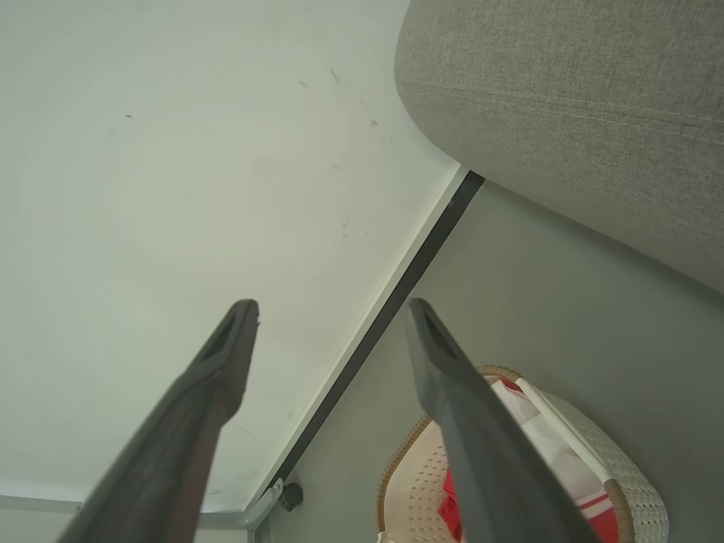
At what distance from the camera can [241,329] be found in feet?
0.320

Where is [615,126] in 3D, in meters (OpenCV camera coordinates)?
(0.130, -0.074, 0.194)

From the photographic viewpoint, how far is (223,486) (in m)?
0.927

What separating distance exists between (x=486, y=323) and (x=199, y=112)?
543 millimetres

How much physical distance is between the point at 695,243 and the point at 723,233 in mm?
26

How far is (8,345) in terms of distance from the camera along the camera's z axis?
23.60 inches

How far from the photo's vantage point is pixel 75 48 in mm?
450

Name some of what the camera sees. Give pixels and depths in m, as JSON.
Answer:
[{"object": "seat", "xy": [615, 113], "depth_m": 0.191}]

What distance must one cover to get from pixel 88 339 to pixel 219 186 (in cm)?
38.8

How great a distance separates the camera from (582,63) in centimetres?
20.2

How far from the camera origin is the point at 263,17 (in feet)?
1.620

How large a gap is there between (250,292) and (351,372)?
0.317 metres

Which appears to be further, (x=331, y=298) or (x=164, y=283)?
(x=331, y=298)

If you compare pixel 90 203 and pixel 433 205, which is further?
pixel 433 205

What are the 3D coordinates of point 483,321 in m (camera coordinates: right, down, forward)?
(0.202, 0.084, 0.611)

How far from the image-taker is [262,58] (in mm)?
515

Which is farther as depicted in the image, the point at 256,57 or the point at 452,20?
the point at 256,57

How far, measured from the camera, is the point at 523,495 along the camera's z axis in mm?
56
